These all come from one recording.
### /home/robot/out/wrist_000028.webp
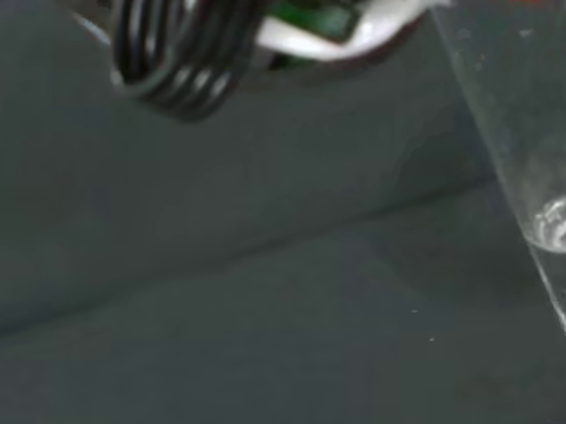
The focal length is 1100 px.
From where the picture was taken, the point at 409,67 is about 629 mm away.
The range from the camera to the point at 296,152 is 615 mm.
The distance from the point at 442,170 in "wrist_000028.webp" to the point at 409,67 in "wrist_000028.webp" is 84 mm.
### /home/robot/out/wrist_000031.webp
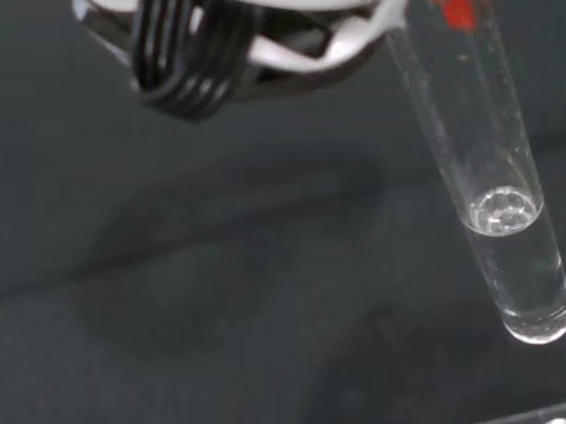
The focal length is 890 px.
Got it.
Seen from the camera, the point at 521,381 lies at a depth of 418 mm.
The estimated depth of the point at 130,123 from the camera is 590 mm.
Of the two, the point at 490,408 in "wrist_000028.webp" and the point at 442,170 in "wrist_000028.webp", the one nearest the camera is the point at 490,408 in "wrist_000028.webp".
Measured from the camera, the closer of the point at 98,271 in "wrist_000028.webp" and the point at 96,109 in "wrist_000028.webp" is the point at 98,271 in "wrist_000028.webp".
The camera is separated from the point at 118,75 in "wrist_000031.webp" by 626 mm.
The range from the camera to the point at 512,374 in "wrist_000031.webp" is 420 mm.
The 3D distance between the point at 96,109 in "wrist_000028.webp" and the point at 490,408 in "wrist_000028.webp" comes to 344 mm.
